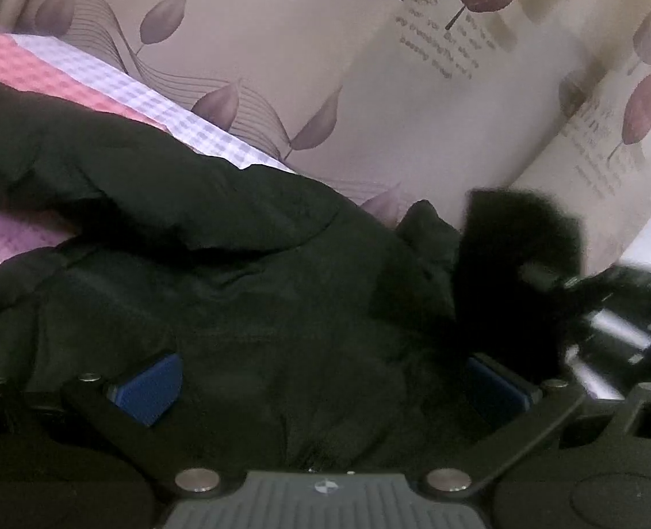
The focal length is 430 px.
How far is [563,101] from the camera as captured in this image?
1.532 feet

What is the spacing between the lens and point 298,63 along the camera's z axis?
48.2 cm

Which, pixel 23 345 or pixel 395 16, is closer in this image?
pixel 23 345

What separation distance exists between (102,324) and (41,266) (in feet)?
0.112

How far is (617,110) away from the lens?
0.411m

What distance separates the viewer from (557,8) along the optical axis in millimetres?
400

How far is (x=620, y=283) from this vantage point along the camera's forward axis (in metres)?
0.201

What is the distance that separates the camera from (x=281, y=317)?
0.220 metres

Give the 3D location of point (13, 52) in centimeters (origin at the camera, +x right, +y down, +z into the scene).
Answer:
(-33.9, -22.8, 32.8)

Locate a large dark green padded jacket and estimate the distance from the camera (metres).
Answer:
[158,227], 0.185 metres

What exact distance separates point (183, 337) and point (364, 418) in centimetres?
9.3

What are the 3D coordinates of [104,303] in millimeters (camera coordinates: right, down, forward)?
(-86, 15, 150)

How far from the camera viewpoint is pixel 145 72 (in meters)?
0.493

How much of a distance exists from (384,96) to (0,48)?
1.464ft

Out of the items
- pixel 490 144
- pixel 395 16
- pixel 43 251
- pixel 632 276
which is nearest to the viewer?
pixel 43 251

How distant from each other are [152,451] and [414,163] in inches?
19.41

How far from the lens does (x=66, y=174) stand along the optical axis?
0.508 ft

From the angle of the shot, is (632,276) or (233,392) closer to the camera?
(233,392)
